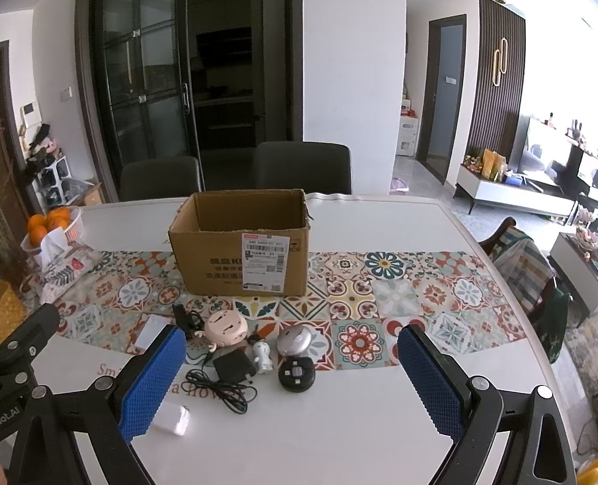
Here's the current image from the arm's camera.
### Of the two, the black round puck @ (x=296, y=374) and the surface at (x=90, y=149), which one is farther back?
surface at (x=90, y=149)

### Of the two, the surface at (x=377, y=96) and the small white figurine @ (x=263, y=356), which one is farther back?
surface at (x=377, y=96)

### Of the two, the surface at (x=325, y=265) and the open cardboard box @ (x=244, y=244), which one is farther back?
surface at (x=325, y=265)

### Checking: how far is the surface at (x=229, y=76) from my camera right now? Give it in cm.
281.9

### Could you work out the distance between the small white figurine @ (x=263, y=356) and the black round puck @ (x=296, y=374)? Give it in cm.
6.1

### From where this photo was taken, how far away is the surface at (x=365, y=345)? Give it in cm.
41.4

